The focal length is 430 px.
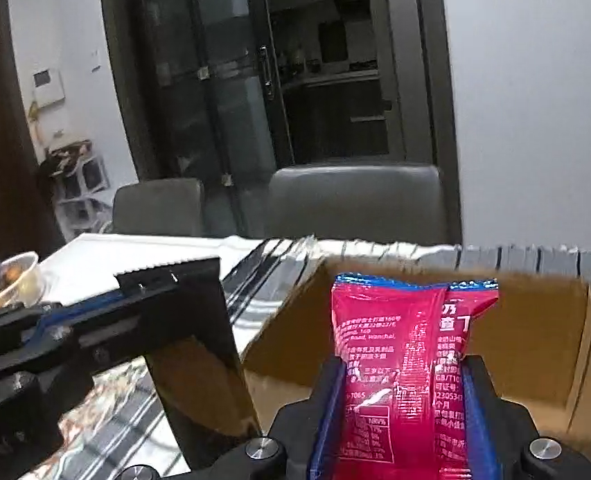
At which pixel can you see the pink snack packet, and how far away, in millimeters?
(407, 366), 106 millimeters

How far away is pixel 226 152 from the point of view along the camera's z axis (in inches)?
75.15

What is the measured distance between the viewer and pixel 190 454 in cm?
14.6

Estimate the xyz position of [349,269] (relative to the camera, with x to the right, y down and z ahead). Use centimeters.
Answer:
(4.6, 2.5, 35.9)

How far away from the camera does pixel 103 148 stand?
212.2 centimetres

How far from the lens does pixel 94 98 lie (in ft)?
6.55

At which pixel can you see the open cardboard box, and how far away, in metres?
(534, 330), 0.295 metres

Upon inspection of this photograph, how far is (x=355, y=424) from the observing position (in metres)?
0.10

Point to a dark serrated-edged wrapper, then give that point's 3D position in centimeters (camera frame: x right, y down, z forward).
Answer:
[202, 351], at (-3.4, 3.9, 14.7)

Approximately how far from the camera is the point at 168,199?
981mm

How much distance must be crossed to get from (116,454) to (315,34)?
3824 mm

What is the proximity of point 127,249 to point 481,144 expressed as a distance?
1.08 m

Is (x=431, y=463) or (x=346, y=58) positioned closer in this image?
(x=431, y=463)

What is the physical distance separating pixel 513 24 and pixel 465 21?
146 millimetres

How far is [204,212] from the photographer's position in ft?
3.09

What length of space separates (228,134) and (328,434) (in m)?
1.87

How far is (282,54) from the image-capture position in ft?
12.29

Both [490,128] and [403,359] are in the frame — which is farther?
[490,128]

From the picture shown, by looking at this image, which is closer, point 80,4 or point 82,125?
point 80,4

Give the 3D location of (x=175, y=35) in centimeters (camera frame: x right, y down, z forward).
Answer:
(-59.2, -91.1, 174.6)
